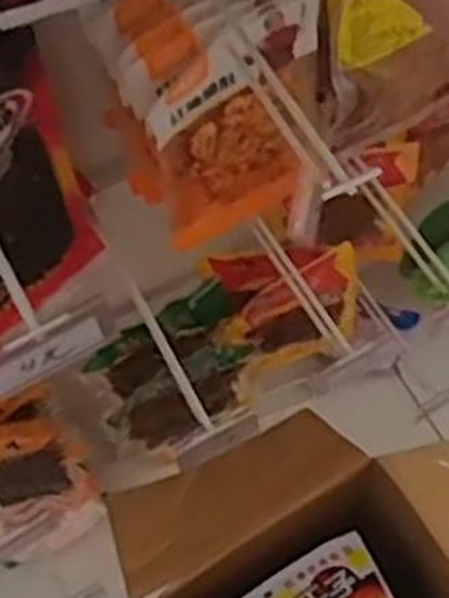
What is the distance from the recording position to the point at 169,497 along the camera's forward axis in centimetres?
77.2

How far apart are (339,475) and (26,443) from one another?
0.349 meters

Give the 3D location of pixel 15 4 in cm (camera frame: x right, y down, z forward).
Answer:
(-13.7, -19.4, 64.4)

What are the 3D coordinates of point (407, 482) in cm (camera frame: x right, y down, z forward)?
(13.8, 13.8, 72.6)

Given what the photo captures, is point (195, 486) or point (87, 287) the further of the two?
point (87, 287)

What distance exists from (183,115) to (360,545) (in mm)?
365

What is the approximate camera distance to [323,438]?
762 millimetres

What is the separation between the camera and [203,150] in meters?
0.784

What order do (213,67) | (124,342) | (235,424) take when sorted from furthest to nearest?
(124,342)
(235,424)
(213,67)

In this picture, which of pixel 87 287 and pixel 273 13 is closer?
pixel 273 13

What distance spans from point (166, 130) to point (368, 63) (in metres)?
0.200

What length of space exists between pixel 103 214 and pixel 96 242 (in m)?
0.039

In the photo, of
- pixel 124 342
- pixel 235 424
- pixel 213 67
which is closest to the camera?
pixel 213 67

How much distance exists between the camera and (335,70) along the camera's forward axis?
32.61 inches

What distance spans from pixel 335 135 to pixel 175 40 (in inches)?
10.20

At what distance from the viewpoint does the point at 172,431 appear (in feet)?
3.485

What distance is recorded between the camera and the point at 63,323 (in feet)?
1.824

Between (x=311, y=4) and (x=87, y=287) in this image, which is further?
(x=87, y=287)

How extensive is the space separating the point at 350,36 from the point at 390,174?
282 millimetres

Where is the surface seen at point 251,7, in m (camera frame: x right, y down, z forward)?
(0.021, -0.219, 0.726)

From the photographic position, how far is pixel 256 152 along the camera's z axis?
82.9 centimetres

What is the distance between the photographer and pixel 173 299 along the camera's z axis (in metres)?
0.965

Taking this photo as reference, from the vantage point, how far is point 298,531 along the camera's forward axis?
73.7cm
